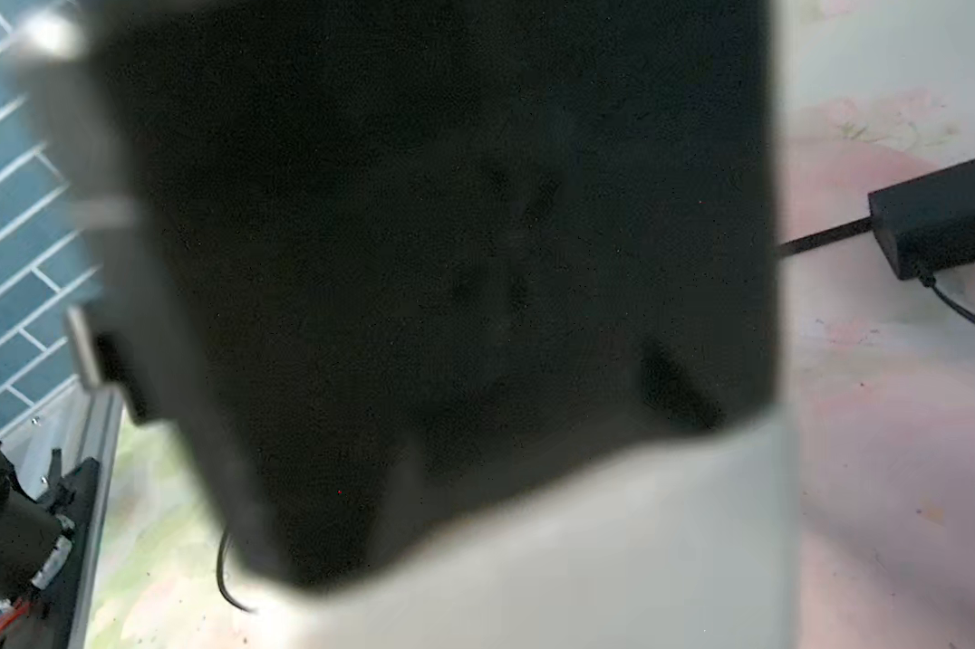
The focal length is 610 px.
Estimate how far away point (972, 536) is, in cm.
20.5
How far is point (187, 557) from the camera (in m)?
0.412
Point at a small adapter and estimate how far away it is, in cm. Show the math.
Position in the image: (958, 217)
Endpoints: (941, 169), (969, 262)
Size in the image = sqrt((969 - 941)^2 + (262 - 169)^2) = 97 px
Actual size ≈ 4.0 cm
Distance = focal length * actual size / size in the image = 610 * 4.0 / 97 = 25.2 cm
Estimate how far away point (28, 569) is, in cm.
45.3
